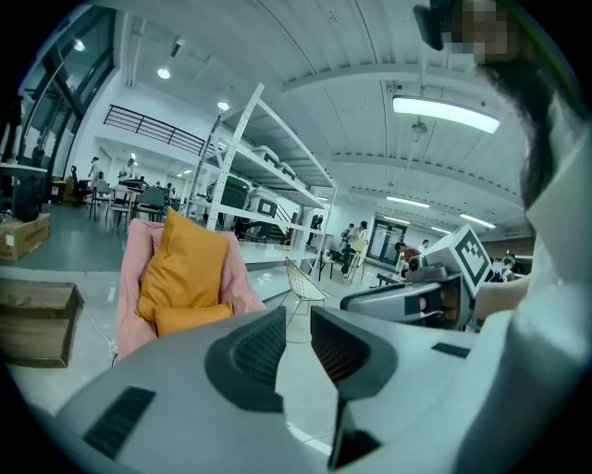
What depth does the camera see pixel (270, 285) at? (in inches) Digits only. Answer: 72.3
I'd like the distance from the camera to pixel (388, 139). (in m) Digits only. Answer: 1.752
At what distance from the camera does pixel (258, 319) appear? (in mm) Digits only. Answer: 79
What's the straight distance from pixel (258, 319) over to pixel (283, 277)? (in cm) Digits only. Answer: 226.8
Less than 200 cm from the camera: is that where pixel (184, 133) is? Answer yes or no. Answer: No
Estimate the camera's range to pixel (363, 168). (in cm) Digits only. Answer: 293.3
